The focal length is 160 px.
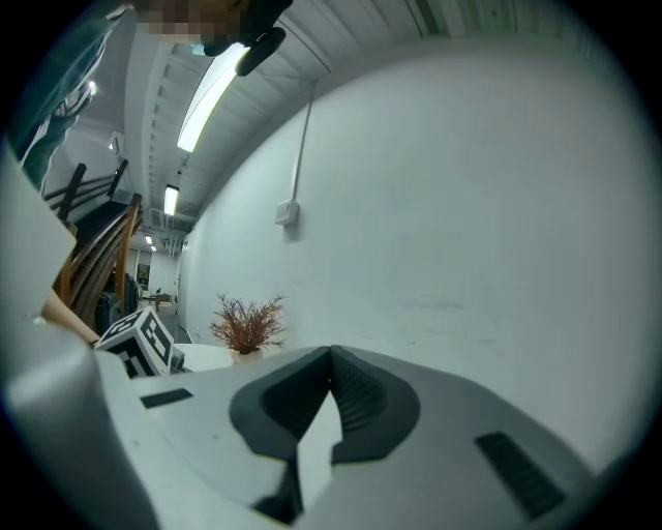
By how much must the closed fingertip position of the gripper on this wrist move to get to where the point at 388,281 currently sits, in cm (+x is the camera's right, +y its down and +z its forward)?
(14.0, -2.1, 24.8)

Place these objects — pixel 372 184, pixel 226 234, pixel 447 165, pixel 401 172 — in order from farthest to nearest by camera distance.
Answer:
pixel 226 234 → pixel 372 184 → pixel 401 172 → pixel 447 165

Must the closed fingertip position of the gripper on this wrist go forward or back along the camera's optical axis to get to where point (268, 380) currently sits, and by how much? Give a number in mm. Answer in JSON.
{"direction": "back", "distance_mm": 45}

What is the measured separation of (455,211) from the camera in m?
0.28

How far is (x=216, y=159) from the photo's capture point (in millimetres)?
1527

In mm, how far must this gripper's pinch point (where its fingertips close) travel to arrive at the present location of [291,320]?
460

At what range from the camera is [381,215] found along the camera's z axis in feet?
1.26

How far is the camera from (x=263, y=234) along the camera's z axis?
0.72 m

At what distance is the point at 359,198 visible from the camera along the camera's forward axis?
43.0cm

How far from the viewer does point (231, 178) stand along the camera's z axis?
135.8 cm

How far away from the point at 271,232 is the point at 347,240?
15.95 inches

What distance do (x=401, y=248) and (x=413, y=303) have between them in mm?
127

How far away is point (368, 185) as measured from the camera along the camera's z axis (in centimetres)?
41.7

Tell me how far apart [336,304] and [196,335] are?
90.95 inches

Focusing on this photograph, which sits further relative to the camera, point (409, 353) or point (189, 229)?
point (189, 229)

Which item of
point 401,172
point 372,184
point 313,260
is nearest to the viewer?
point 401,172

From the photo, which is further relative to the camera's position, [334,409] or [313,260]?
[313,260]

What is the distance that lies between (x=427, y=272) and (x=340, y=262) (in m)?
0.23

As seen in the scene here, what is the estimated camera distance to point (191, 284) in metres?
1.94

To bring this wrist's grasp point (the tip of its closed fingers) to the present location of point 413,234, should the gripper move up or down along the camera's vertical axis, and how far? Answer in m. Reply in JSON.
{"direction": "up", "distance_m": 0.129}

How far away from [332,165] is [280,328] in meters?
0.64

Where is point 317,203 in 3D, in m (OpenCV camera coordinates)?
(-0.052, -0.228, 0.529)

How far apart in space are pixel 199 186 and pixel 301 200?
2.80 metres

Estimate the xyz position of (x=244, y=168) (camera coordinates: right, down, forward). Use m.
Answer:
(-0.768, -0.876, 1.137)

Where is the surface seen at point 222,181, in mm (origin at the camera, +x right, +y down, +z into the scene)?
(-1383, -1091, 1601)

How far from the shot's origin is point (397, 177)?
1.206 ft

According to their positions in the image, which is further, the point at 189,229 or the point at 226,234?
the point at 189,229
